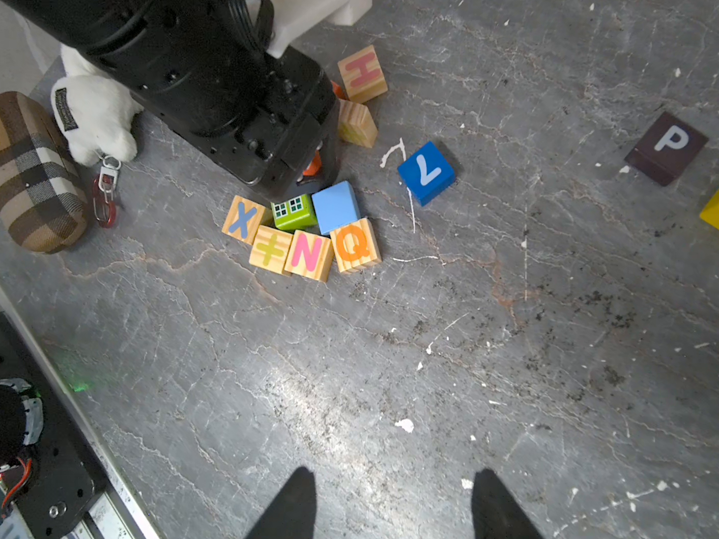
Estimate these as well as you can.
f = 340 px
Should the hand be moved left or right to match up with the green block?
(A) left
(B) right
A
Does the blue cube @ (x=427, y=174) lie closer than 20 inches to the tips of the claw?
(A) No
(B) Yes
B
Looking at this frame, how far are the fingertips from the plaid case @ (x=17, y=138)?
(A) 67 inches
(B) 8 inches
(C) 34 inches
(D) 17 inches
D
In the image seen by the wrist camera, must the arm shift upward or downward to aim at the green block?
(A) up
(B) down
A
I need the approach-axis distance from the fingertips to the green block.
(A) 15 inches
(B) 4 inches
(C) 7 inches
C
